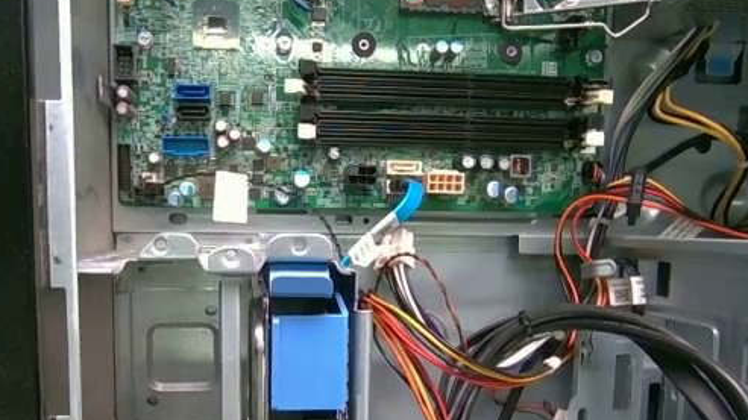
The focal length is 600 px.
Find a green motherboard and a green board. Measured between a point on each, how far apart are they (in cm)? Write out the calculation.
Green motherboard: at (325, 59), depth ≈ 29.7 cm
Green board: at (170, 8), depth ≈ 28.8 cm
Difference in the image plane ≈ 7.8 cm
Depth difference = 29.7 - 28.8 = 0.9 cm
Total distance = √(difference in the image plane² + depth difference²) = √(7.8² + 0.9²) = 7.9 cm
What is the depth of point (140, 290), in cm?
31.4
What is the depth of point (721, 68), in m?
0.325
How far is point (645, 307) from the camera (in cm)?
27.9
